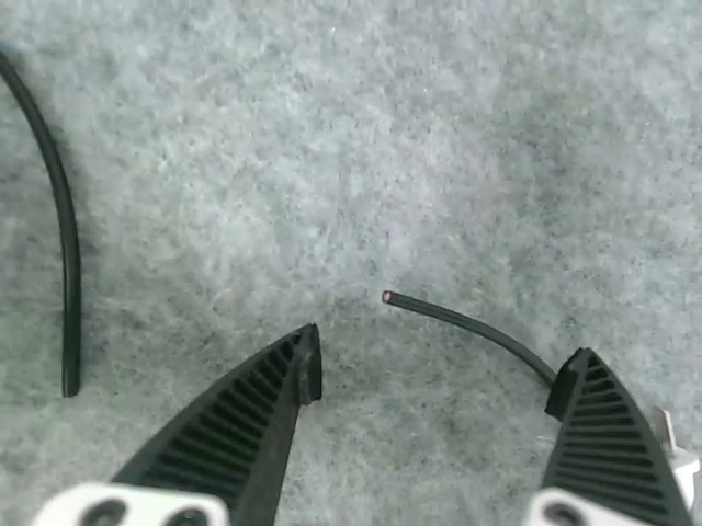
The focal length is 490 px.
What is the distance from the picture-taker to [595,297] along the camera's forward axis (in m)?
0.16

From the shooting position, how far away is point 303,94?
136 mm

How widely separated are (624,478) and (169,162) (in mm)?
121

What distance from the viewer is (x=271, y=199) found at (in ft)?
0.44

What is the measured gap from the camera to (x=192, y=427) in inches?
3.40

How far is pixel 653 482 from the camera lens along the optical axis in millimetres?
80

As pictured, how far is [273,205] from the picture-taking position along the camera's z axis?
13.5cm

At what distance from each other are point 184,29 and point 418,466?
13.7cm

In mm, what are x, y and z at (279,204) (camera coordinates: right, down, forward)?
(-23, -16, 135)

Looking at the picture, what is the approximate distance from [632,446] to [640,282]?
0.286 feet

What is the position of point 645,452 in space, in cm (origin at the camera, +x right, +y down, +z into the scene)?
(5.0, 3.3, 8.6)

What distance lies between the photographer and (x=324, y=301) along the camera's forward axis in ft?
0.45

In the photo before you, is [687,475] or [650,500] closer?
[650,500]

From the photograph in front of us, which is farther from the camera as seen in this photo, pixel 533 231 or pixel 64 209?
pixel 533 231

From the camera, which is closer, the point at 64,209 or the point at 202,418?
the point at 202,418

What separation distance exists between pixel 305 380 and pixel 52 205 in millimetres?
77

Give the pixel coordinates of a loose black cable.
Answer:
(70, 243)

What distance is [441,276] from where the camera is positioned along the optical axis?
145 millimetres
